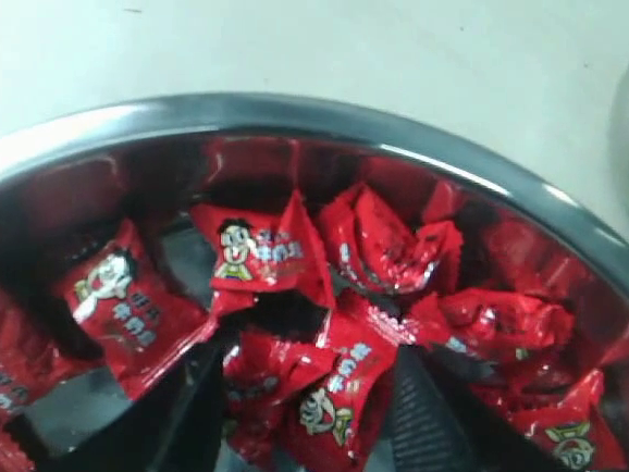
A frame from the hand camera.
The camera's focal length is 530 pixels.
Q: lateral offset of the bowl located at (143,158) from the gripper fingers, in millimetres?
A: 33 to the left
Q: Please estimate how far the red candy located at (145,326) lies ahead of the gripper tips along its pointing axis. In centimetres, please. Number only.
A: 1.2
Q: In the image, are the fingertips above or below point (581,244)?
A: below
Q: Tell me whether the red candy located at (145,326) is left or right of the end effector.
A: left
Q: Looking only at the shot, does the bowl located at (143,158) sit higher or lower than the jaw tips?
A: higher
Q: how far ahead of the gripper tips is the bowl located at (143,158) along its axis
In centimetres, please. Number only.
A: 0.5
